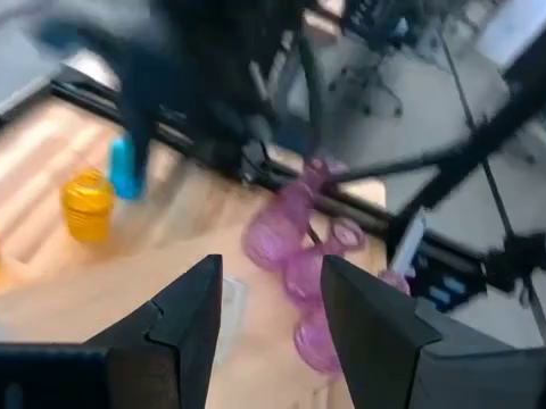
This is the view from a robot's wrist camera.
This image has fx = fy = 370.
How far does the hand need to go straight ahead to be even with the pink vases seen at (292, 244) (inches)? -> Approx. 10.6in
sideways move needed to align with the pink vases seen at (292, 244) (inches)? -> Right: 1.7in
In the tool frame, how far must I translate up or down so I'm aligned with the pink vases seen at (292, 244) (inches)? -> Down: 4.8in
